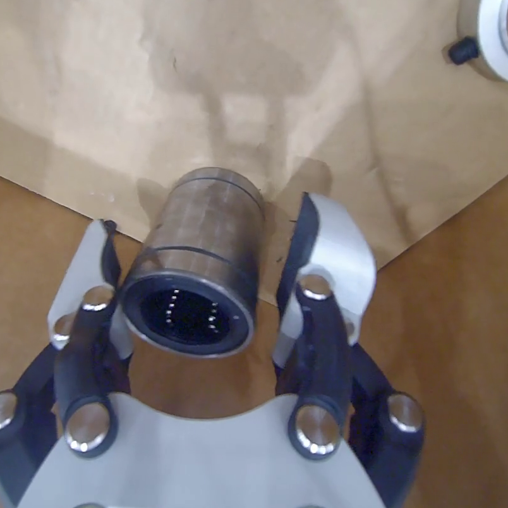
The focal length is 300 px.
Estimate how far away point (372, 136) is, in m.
0.122
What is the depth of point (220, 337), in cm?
10.6
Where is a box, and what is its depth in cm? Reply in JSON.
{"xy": [12, 25], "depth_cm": 11.8}
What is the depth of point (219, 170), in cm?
14.2
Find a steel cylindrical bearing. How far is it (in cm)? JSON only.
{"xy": [199, 265], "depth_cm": 9.7}
